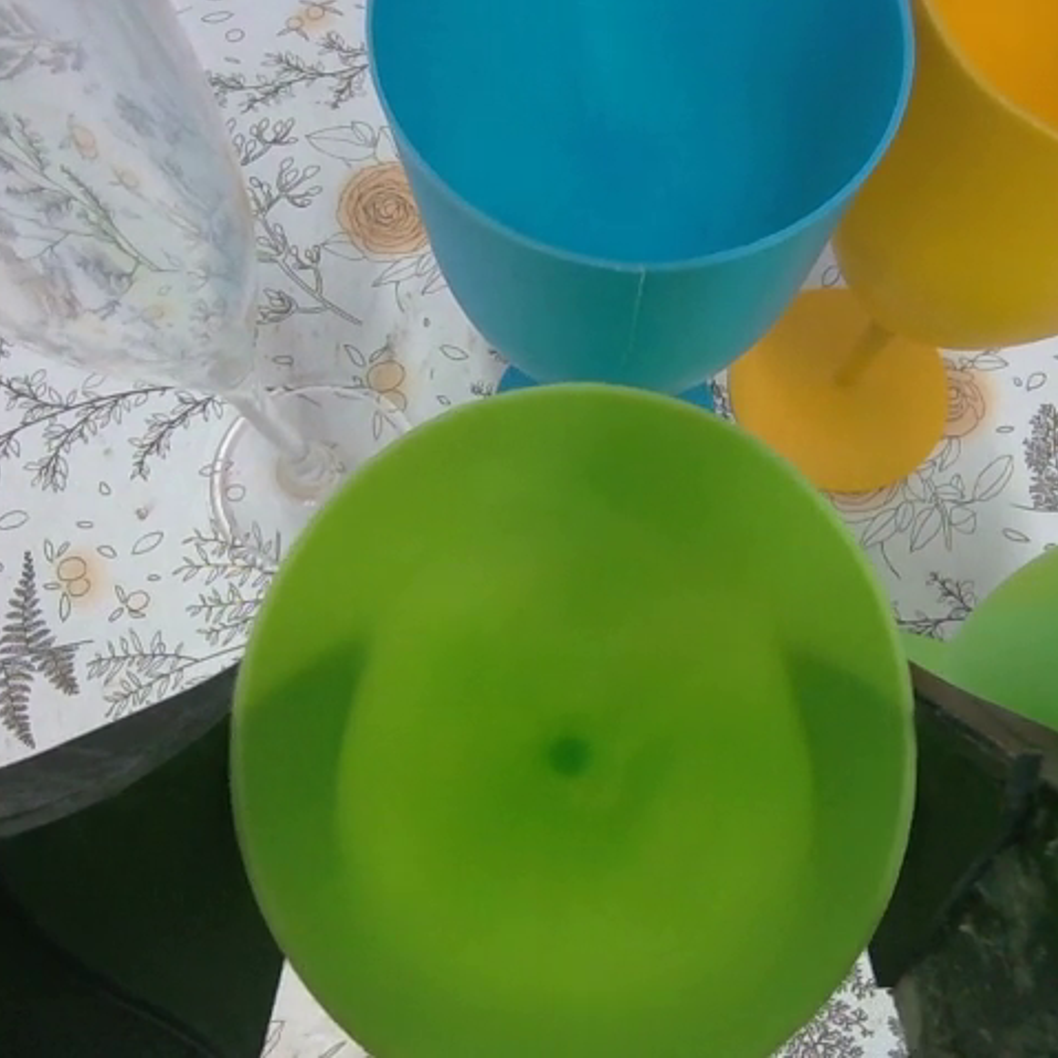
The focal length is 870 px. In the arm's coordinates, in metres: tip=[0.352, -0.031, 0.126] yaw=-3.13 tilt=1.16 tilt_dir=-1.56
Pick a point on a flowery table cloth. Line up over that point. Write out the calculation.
Flowery table cloth: at (49, 566)
Spot straight below the gripper: (575, 645)
Offset right in the picture ≈ -0.168 m
Offset up in the picture ≈ 0.043 m
Picture right, in the arm's axes = (cos(yaw), sin(yaw)) = (cos(-3.13), sin(-3.13)) = (-1.000, -0.012)
Picture up, in the arm's axes = (-sin(yaw), cos(yaw)) = (0.012, -1.000)
Move = offset right · picture right + offset up · picture up = -0.168 · (-1.000, -0.012) + 0.043 · (0.012, -1.000) = (0.169, -0.041) m
Target = tip + move = (0.352, -0.031) + (0.169, -0.041) = (0.521, -0.072) m
Length of the move = √(0.169² + (-0.041)²) = 0.174 m
Lined up before the move (within 0.02 m)? 0.174 ≥ 0.02, so no
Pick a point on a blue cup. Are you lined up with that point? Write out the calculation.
Blue cup: at (632, 168)
Spot straight below the gripper: (575, 645)
Offset right in the picture ≈ 0.012 m
Offset up in the picture ≈ 0.115 m
Picture right, in the arm's axes = (cos(yaw), sin(yaw)) = (cos(-3.13), sin(-3.13)) = (-1.000, -0.012)
Picture up, in the arm's axes = (-sin(yaw), cos(yaw)) = (0.012, -1.000)
Move = offset right · picture right + offset up · picture up = 0.012 · (-1.000, -0.012) + 0.115 · (0.012, -1.000) = (-0.011, -0.115) m
Target = tip + move = (0.352, -0.031) + (-0.011, -0.115) = (0.341, -0.146) m
Length of the move = √((-0.011)² + (-0.115)²) = 0.116 m
Lined up (within 0.02 m)? 0.116 ≥ 0.02, so no
